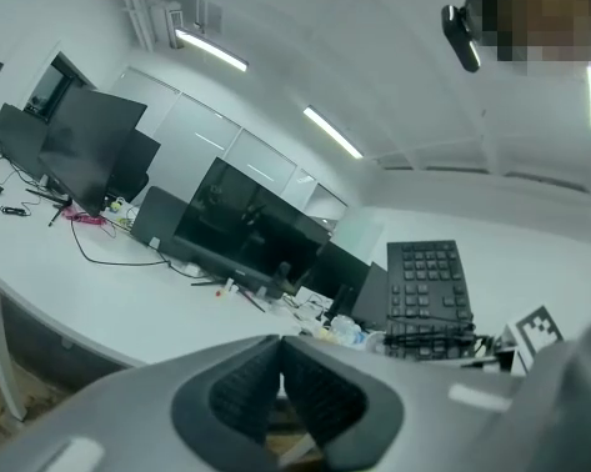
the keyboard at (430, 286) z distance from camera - 25.7cm.
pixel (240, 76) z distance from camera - 272.9cm.
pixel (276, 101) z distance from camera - 305.8cm.
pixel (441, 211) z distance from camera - 260.1cm.
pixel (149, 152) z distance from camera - 90.4cm.
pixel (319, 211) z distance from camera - 383.9cm.
